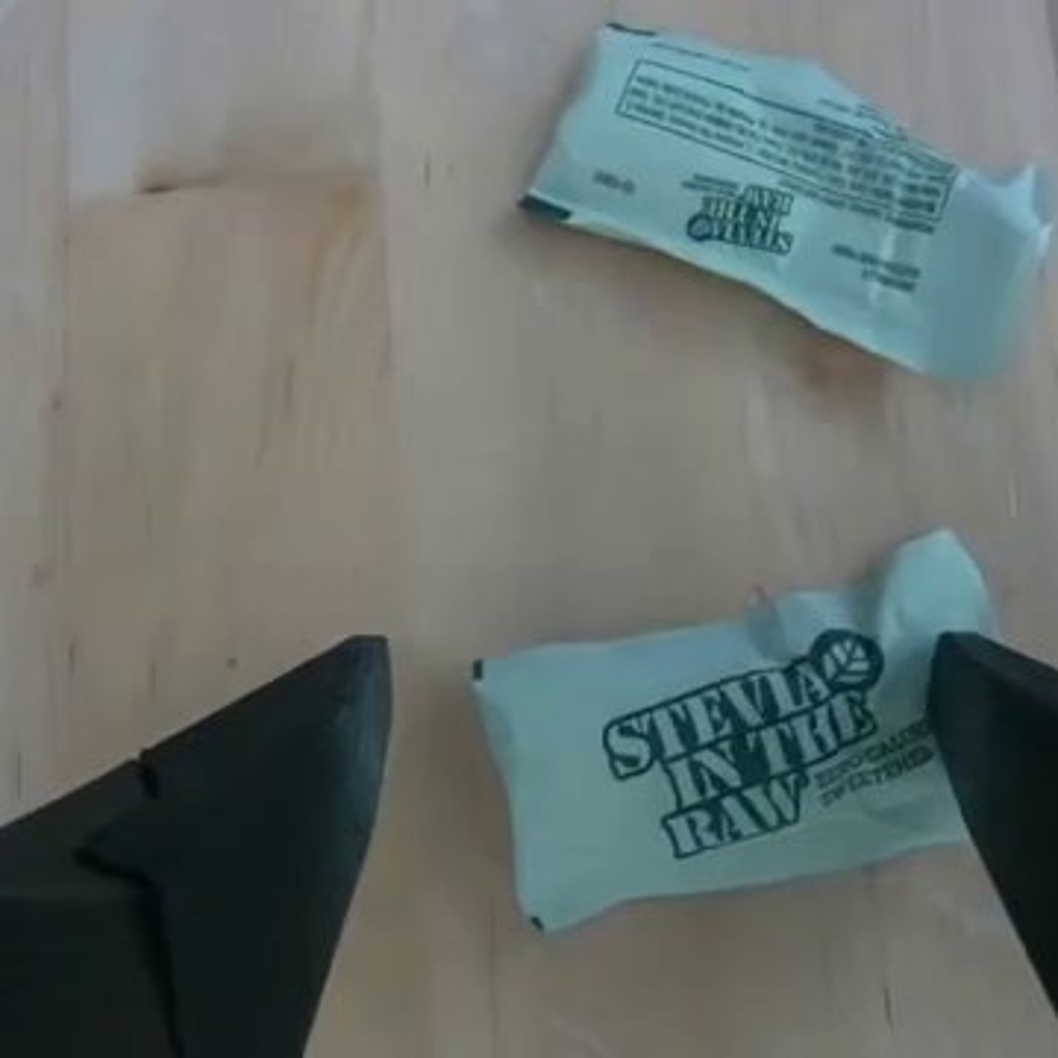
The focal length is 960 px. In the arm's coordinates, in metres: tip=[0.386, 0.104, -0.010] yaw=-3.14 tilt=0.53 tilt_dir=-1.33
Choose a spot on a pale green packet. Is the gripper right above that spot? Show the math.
Pale green packet: at (715, 747)
Spot straight below the gripper: (688, 686)
Gap right in the image ~ 0.003 m
Gap up in the image ~ -0.007 m
Image right, in the arm's axes = (cos(yaw), sin(yaw)) = (cos(-3.14), sin(-3.14)) = (-1.000, -0.002)
Image up, in the arm's axes = (-sin(yaw), cos(yaw)) = (0.002, -1.000)
Move = gap right * image right + gap up * image up = 0.003 * (-1.000, -0.002) + (-0.007) * (0.002, -1.000) = (-0.003, 0.007) m
Goal = tip + move = (0.386, 0.104) + (-0.003, 0.007) = (0.383, 0.111) m
Distance to move = sqrt((-0.003)**2 + 0.007**2) = 0.008 m
Lined up (within 0.02 m)? 0.008 < 0.02, so yes
